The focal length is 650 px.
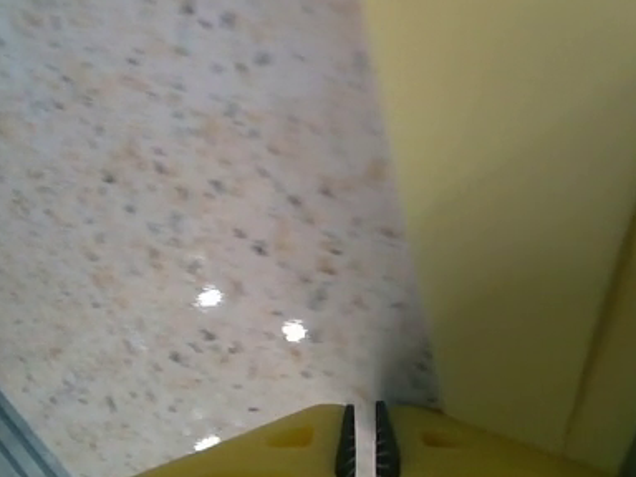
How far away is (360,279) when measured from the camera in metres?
0.090

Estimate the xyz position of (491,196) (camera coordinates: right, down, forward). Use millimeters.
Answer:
(19, -5, 69)

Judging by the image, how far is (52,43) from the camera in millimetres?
130

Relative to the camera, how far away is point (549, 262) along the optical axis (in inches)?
2.63

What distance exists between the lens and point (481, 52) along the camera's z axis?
6.4 centimetres

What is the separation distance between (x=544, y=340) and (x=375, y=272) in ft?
0.081

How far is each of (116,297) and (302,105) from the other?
0.085 metres

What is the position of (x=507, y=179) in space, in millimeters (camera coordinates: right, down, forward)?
(20, -6, 67)

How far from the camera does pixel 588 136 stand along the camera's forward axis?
5.9 centimetres

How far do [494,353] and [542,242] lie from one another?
17 millimetres

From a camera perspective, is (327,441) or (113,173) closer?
(327,441)

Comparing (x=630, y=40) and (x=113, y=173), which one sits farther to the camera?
(x=113, y=173)

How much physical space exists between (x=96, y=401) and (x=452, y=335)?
0.136 m

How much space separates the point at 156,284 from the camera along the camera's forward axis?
0.135 meters

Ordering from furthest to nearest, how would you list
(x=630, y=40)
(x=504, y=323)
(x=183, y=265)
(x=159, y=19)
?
(x=183, y=265) → (x=159, y=19) → (x=504, y=323) → (x=630, y=40)

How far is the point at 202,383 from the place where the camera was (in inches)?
5.34

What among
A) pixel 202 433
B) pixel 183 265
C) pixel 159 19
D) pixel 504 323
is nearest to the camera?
pixel 504 323

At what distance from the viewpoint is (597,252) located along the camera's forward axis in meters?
0.063

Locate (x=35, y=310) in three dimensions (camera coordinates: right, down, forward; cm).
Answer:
(-8.3, 2.1, 19.7)

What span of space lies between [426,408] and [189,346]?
0.060 m

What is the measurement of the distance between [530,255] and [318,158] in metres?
0.032

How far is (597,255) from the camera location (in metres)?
0.063

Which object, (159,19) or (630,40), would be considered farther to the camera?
(159,19)
